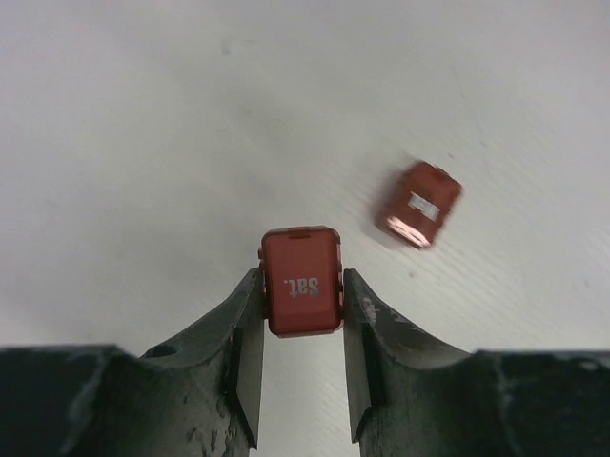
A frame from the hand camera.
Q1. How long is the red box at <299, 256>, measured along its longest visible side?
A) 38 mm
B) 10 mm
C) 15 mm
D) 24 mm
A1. A

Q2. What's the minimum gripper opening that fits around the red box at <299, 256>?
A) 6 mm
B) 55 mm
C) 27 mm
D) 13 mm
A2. C

